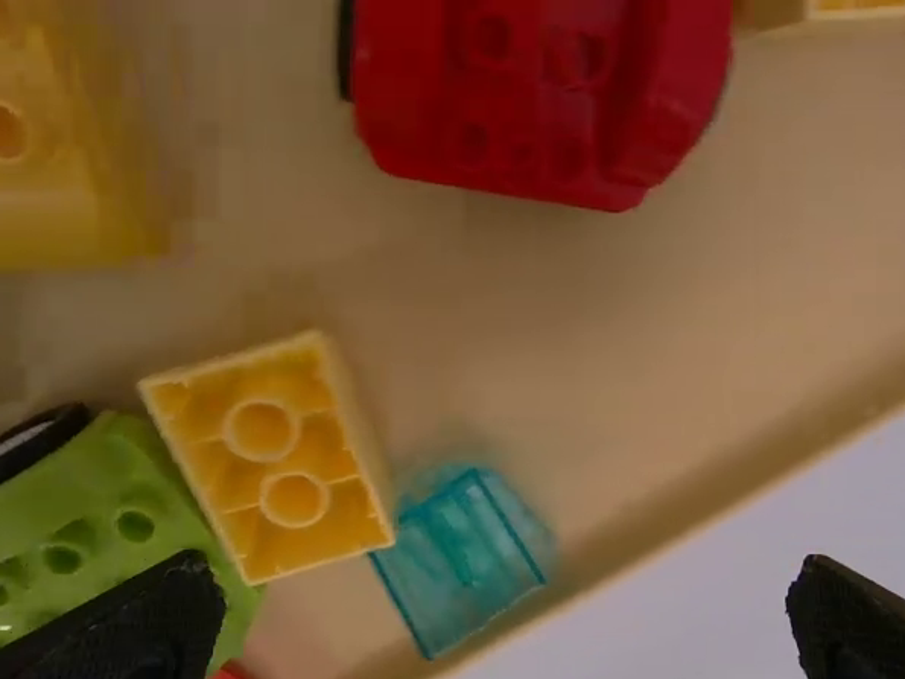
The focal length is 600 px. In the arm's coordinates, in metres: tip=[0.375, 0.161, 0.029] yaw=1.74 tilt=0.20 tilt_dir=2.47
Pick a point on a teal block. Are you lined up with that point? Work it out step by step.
Teal block: pixel (463, 559)
Going straight down, the gripper lands at: (475, 470)
Gap right in the image ≈ -0.003 m
Gap up in the image ≈ -0.020 m
Image right, in the arm's axes = (cos(yaw), sin(yaw)) = (cos(1.74), sin(1.74)) = (-0.168, 0.986)
Image up, in the arm's axes = (-sin(yaw), cos(yaw)) = (-0.986, -0.168)
Move = gap right · image right + gap up · image up = -0.003 · (-0.168, 0.986) + (-0.020) · (-0.986, -0.168) = (0.020, 0.000) m
Target = tip + move = (0.375, 0.161) + (0.020, 0.000) = (0.395, 0.161) m
Length of the move = √(0.020² + 0.000²) = 0.02000 m
Lined up (within 0.02 m)? 0.02000 ≥ 0.02, so no
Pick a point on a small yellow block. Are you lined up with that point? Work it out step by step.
Small yellow block: pixel (266, 448)
Going straight down, the gripper lands at: (475, 470)
Gap right in the image ≈ -0.040 m
Gap up in the image ≈ 0.014 m
Image right, in the arm's axes = (cos(yaw), sin(yaw)) = (cos(1.74), sin(1.74)) = (-0.168, 0.986)
Image up, in the arm's axes = (-sin(yaw), cos(yaw)) = (-0.986, -0.168)
Move = gap right · image right + gap up · image up = -0.040 · (-0.168, 0.986) + 0.014 · (-0.986, -0.168) = (-0.007, -0.042) m
Target = tip + move = (0.375, 0.161) + (-0.007, -0.042) = (0.368, 0.119) m
Length of the move = √((-0.007)² + (-0.042)²) = 0.043 m
Lined up (within 0.02 m)? 0.043 ≥ 0.02, so no
